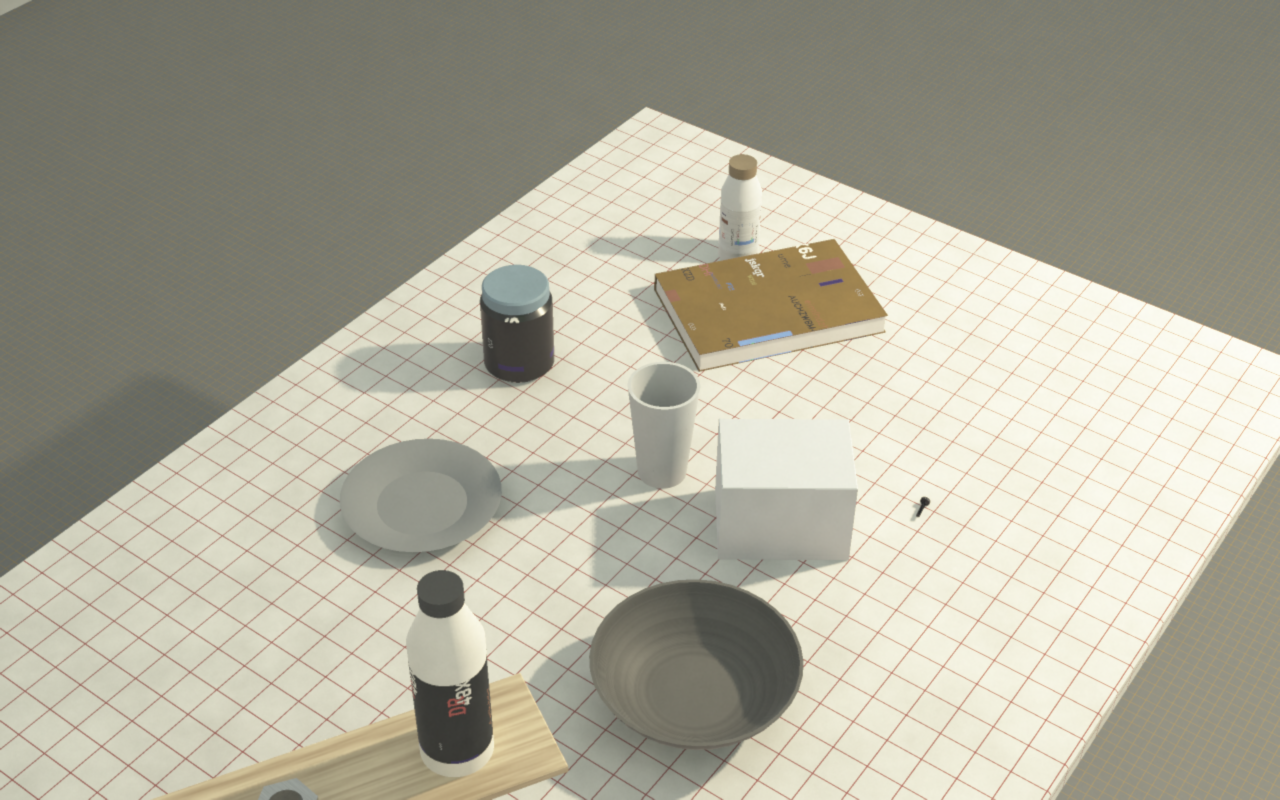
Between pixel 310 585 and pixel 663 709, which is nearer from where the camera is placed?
pixel 663 709

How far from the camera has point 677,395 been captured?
1571 mm

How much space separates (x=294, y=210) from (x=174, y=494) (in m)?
1.547

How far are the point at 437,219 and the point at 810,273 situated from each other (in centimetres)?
136.1

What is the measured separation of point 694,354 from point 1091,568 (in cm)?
45.1

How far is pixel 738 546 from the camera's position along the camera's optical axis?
59.33 inches

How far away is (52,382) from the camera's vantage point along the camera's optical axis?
106.02 inches

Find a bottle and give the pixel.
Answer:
(449, 678)

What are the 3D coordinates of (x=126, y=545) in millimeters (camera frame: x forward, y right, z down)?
(1527, -463, 131)

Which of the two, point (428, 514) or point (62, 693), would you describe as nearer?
point (62, 693)

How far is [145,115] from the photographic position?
328.6cm

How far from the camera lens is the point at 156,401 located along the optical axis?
2661 millimetres

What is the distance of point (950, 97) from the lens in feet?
11.009

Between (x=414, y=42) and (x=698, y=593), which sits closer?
(x=698, y=593)

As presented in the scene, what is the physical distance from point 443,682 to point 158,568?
19.69 inches

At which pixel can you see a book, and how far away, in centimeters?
[768,304], 175.9 centimeters

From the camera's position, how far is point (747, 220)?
1.810m

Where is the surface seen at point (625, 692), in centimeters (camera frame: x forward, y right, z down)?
(139.1, -1.2, 24.0)

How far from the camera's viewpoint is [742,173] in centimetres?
177.7
